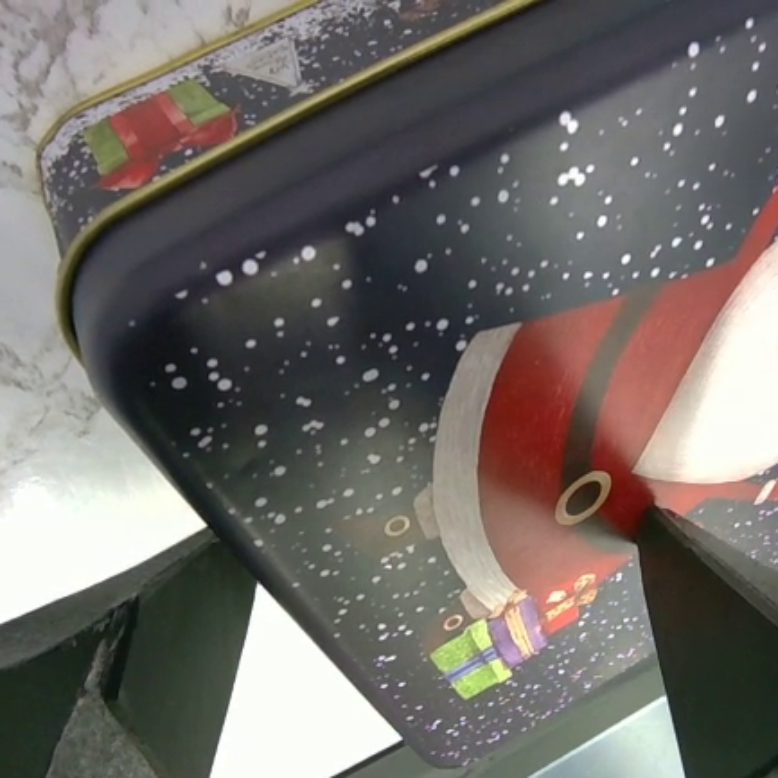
Q: How big is the gap between the gripper tips and the Santa lid seen at 586,342 (cm)?
A: 6.0cm.
